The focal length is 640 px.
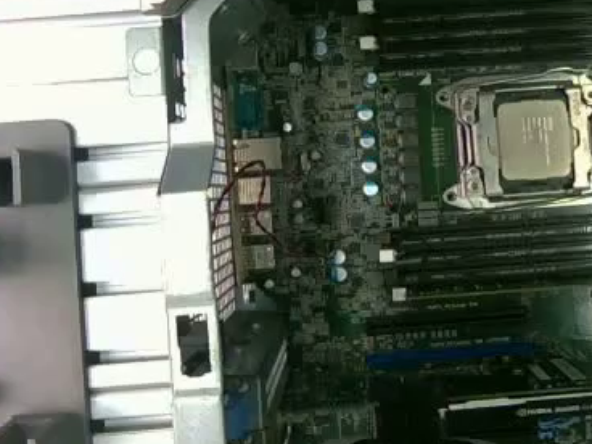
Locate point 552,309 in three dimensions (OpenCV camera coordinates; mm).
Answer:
(144, 49, 349)

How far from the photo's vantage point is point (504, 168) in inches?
13.39

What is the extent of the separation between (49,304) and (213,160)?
0.213 metres

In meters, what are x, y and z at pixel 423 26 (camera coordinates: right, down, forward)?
(0.071, -0.109, 0.344)

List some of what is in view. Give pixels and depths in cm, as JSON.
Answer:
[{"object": "CPU socket", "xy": [526, 137], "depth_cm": 33.8}]

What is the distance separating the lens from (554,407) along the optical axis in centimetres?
28.3

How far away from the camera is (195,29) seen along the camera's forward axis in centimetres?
22.3

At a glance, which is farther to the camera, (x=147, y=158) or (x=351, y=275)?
(x=147, y=158)

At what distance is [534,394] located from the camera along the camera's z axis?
0.283 metres

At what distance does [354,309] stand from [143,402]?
5.37 inches

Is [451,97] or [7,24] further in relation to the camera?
[7,24]

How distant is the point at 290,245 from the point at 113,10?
0.575ft

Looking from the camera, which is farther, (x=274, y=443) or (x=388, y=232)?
(x=388, y=232)

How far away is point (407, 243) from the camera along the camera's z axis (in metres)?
0.352

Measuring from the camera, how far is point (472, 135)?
34.3 cm

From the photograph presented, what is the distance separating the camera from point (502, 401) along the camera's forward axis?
28.4 cm

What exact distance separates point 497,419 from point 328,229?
132mm

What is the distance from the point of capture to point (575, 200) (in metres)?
0.343
